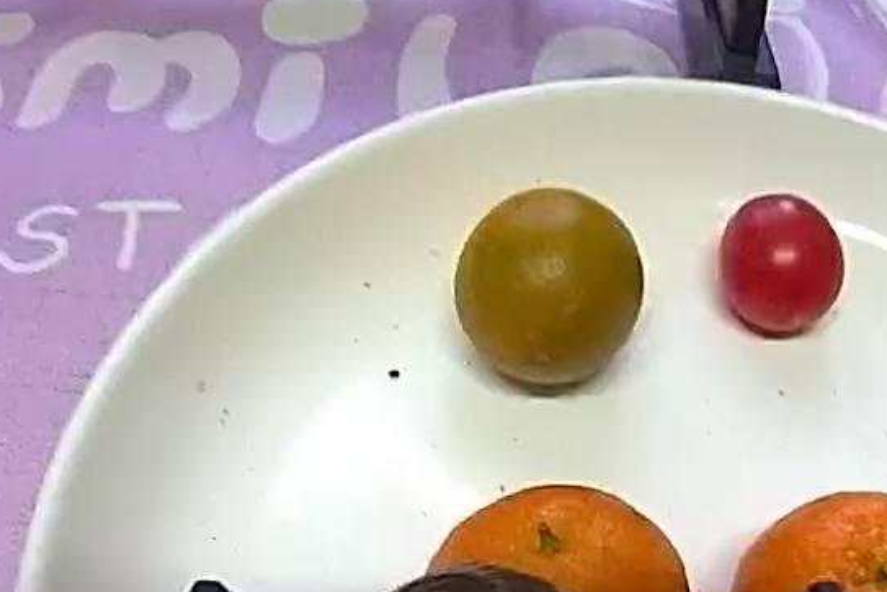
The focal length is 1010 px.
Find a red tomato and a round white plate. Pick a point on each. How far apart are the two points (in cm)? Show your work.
Red tomato: pixel (778, 244), depth ≈ 21.0 cm
Round white plate: pixel (288, 429), depth ≈ 19.4 cm
Difference across the image ≈ 10.8 cm
Depth difference = 21.0 - 19.4 = 1.6 cm
Straight-line distance = sqrt(difference across the image^2 + depth difference^2) = sqrt(10.8^2 + 1.6^2) = 10.9 cm
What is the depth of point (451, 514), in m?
0.191
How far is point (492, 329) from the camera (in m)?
0.190
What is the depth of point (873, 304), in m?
0.226
